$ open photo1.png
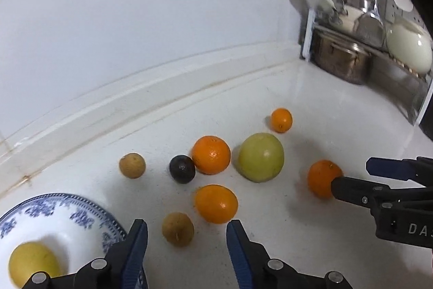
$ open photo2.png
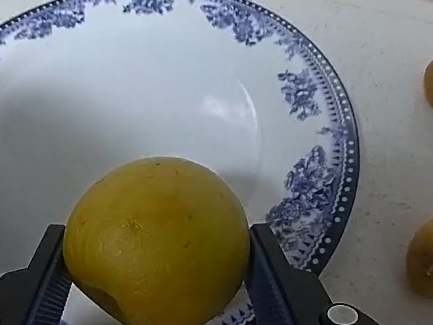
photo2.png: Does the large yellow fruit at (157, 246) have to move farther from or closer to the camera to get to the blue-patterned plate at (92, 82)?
Farther
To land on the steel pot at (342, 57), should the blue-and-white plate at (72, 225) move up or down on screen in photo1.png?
Up
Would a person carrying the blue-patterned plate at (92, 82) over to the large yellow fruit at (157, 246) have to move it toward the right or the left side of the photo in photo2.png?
Right
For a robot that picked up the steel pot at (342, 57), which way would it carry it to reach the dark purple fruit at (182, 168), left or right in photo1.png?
Left
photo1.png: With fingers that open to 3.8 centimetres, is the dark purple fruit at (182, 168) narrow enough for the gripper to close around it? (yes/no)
Yes
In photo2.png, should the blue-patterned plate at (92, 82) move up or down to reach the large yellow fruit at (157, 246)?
Down
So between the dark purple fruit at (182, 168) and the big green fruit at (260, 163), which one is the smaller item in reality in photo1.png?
The dark purple fruit
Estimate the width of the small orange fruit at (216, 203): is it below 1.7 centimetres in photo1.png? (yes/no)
No
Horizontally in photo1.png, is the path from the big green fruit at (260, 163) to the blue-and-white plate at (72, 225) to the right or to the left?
Left
